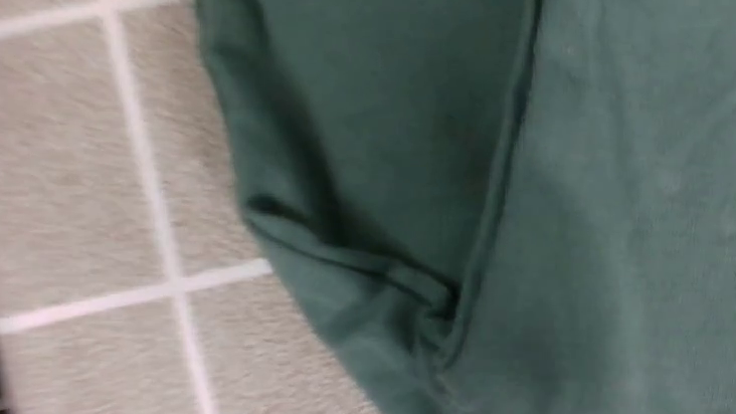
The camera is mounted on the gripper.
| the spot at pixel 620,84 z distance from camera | 15 cm |
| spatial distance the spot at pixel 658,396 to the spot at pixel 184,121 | 9 cm |
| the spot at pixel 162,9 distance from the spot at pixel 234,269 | 5 cm |
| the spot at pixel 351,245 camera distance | 16 cm |
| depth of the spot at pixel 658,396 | 15 cm |
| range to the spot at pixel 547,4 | 16 cm |
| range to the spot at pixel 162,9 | 16 cm |
